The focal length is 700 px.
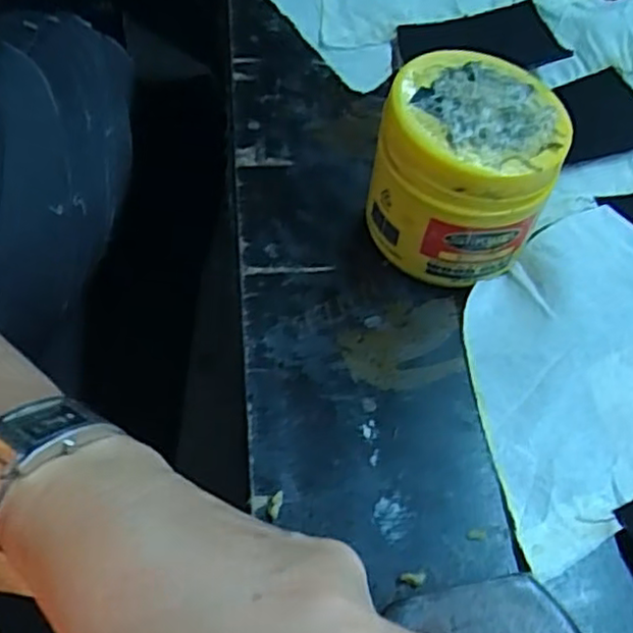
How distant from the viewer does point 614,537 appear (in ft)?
1.058

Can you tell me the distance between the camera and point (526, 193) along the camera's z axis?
1.093ft

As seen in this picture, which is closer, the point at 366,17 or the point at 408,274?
the point at 408,274

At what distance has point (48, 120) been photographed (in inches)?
21.43

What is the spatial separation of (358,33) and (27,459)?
0.401m

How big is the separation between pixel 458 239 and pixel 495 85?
77 mm

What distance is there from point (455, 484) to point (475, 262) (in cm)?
11.8

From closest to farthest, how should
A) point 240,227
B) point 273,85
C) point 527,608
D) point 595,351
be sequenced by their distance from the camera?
point 527,608 → point 595,351 → point 240,227 → point 273,85

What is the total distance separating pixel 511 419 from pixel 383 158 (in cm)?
15.0

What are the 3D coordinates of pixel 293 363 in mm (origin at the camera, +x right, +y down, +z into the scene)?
(-12, 25, 369)

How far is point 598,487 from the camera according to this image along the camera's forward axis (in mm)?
336

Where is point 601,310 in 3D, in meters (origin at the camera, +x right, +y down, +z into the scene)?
(0.154, -0.003, 0.370)

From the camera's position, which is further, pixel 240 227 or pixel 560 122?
pixel 240 227

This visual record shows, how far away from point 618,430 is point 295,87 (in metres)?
0.305

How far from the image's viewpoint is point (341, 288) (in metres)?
0.398

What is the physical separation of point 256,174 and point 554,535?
27.3 centimetres

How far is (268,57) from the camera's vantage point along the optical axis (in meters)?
0.501

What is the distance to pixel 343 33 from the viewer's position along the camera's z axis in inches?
20.18

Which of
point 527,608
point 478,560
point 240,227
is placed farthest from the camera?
point 240,227

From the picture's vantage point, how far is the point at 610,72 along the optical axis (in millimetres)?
470

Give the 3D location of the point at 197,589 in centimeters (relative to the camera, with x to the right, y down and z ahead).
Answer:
(-3.1, 7.2, 18.4)

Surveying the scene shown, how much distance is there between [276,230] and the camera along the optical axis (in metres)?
0.415

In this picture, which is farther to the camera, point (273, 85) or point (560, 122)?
point (273, 85)
